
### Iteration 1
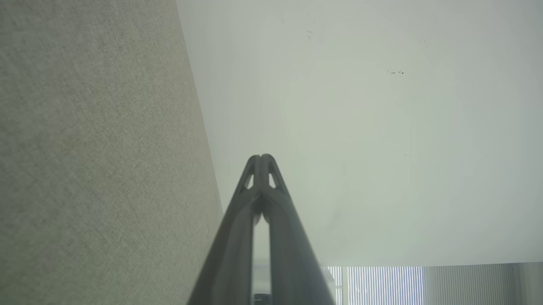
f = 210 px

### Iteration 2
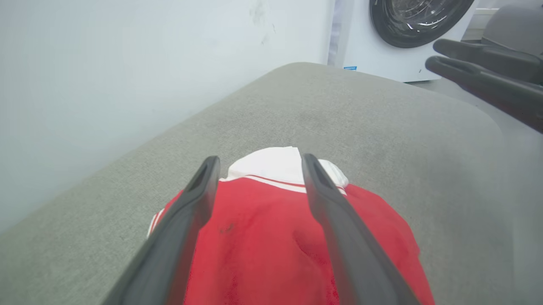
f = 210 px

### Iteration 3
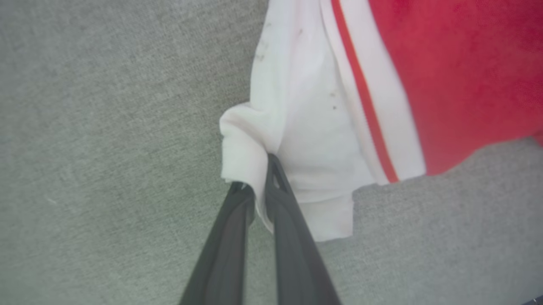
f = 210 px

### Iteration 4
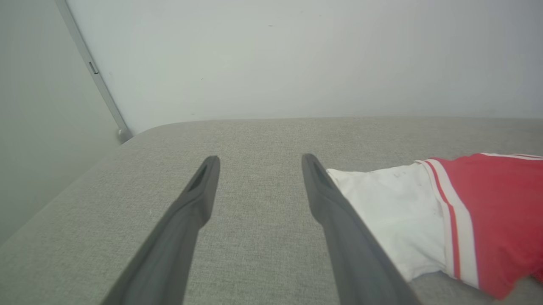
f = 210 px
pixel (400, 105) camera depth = 0.56m.
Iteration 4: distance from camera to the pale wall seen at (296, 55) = 0.53m.
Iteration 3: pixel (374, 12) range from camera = 0.09m.
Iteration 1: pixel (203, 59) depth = 0.51m.
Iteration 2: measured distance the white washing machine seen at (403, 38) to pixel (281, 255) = 1.37m.
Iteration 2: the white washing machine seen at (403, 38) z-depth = 1.11m.
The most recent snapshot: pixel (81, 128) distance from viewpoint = 0.58m.
